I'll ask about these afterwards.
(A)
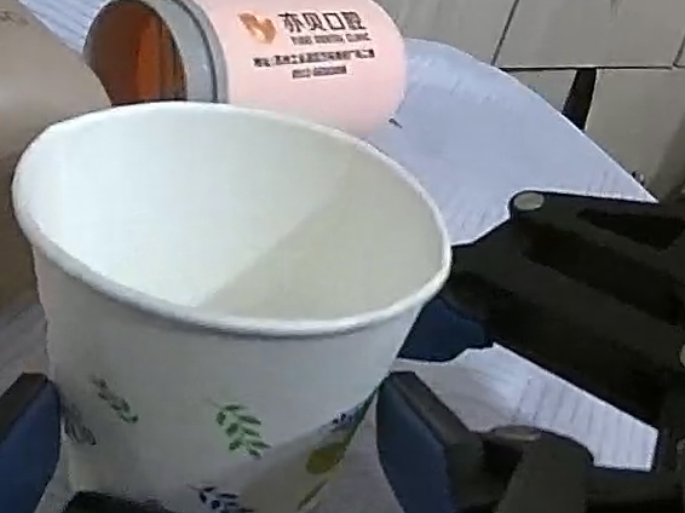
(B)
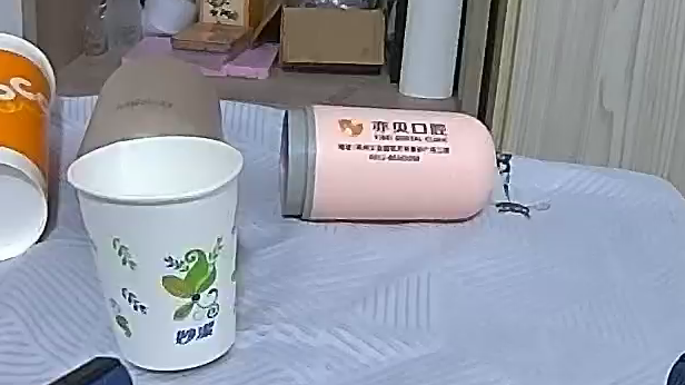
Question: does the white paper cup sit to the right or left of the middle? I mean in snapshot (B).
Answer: Left

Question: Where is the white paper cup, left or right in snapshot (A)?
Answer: Left

